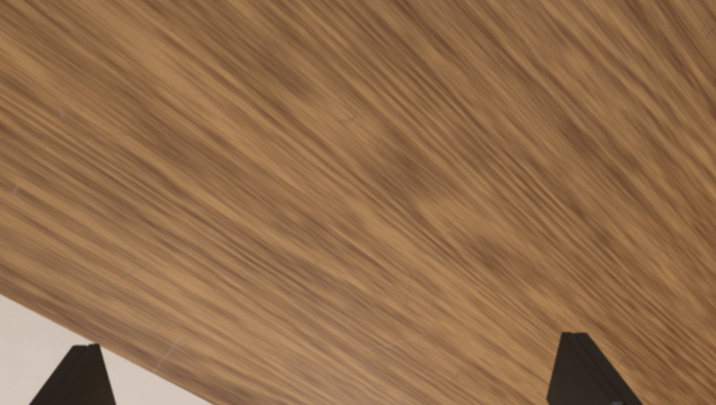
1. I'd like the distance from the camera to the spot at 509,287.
The distance from the camera to the spot at 509,287 is 171 millimetres.
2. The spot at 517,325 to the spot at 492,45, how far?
distance from the spot at 517,325 to the spot at 492,45 is roughly 104 millimetres
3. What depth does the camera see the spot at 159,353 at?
By my estimate, the spot at 159,353 is 165 millimetres from the camera.
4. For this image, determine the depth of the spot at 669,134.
The distance between the camera and the spot at 669,134 comes out to 154 millimetres.
